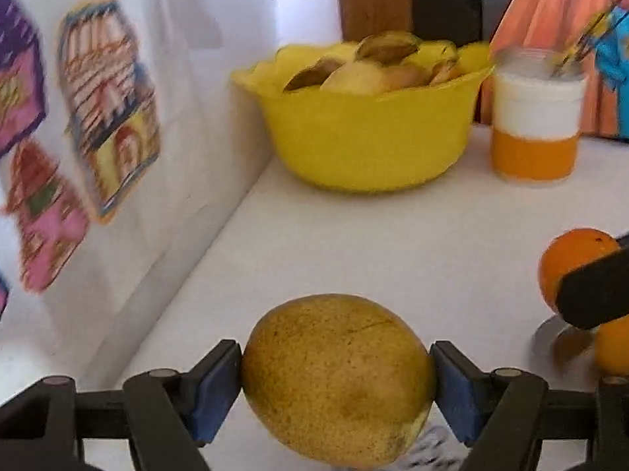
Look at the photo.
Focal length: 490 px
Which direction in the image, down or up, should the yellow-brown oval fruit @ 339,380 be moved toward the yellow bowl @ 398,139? up
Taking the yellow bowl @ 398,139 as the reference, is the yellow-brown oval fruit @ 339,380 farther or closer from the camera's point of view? closer
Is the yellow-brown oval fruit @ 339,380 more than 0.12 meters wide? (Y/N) N
